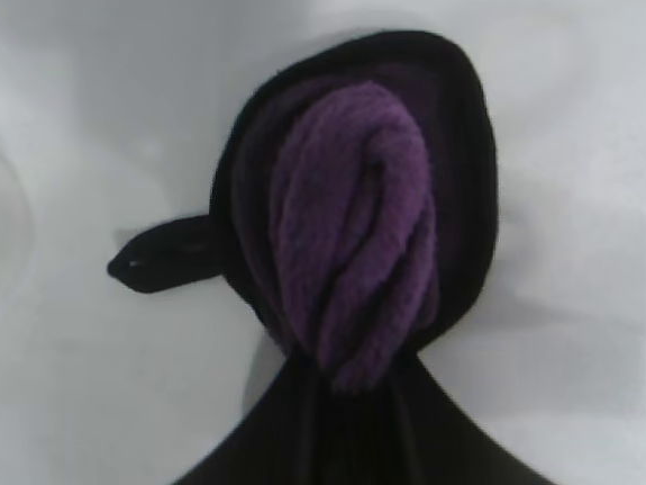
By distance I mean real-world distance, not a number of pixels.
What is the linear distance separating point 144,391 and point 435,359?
0.287 feet

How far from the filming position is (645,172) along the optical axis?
14.2cm

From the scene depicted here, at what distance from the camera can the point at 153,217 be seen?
171mm

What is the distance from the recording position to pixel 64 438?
18.5cm

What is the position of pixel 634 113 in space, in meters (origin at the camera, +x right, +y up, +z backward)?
(0.077, 0.032, -0.141)

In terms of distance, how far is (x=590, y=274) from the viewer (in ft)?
0.48

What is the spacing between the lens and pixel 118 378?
7.04 inches

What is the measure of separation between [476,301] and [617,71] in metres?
0.07

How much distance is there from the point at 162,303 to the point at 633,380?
13.0 centimetres

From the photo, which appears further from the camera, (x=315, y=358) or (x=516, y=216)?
(x=516, y=216)

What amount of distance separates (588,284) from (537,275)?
0.01m

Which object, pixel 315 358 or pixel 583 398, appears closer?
pixel 315 358

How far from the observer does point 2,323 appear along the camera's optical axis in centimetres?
18.5

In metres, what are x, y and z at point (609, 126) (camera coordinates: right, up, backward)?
(0.071, 0.029, -0.142)

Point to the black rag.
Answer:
(357,221)

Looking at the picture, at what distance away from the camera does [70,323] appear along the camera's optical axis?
18.0 centimetres

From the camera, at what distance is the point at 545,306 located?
15.0 centimetres
